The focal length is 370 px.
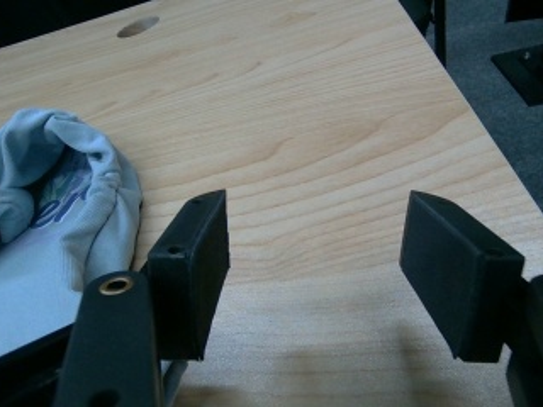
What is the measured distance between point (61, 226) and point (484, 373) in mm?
189

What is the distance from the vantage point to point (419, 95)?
0.19m

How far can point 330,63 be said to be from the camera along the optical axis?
0.24m

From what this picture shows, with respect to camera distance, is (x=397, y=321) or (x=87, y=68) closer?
(x=397, y=321)

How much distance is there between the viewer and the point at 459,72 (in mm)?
1276

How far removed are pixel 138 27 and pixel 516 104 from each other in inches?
44.57

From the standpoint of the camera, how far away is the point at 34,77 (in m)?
0.39

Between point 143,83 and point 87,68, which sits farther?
point 87,68

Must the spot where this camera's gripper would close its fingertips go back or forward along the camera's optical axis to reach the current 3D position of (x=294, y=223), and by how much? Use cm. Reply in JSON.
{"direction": "forward", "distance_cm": 4.5}

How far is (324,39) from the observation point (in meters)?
0.26

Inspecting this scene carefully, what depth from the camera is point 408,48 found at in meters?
0.22

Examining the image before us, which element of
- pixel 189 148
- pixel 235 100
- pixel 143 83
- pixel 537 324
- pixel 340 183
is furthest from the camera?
pixel 143 83

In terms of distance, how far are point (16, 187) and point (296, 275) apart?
162 mm

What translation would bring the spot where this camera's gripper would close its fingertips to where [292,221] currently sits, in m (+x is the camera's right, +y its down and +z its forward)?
(-0.002, 0.001, 0.046)

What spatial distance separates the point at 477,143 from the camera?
0.521ft

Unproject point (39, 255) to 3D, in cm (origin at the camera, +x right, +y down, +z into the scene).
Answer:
(-11.1, 2.5, 17.8)

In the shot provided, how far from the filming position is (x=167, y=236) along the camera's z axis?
7.9 cm

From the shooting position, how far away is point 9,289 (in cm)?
16.8

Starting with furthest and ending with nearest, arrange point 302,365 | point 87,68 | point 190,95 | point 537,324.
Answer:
1. point 87,68
2. point 190,95
3. point 302,365
4. point 537,324

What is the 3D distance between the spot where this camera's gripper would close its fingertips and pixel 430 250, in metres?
0.04

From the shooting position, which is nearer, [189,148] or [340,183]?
[340,183]

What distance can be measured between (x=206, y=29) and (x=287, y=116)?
182 millimetres

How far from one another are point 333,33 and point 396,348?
0.23 meters

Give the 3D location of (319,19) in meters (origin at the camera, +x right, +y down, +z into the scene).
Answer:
(0.038, -0.144, 0.286)

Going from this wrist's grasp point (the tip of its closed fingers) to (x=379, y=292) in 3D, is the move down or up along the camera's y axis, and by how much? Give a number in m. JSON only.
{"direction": "down", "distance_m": 0.024}

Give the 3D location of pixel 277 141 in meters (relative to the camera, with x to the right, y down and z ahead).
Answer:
(0.003, -0.033, 0.198)
